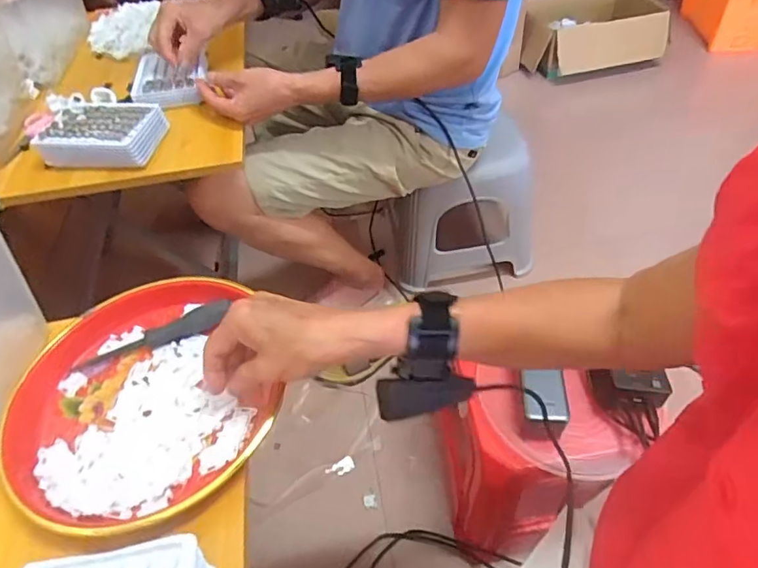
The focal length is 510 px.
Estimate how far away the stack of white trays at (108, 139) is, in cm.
68.2
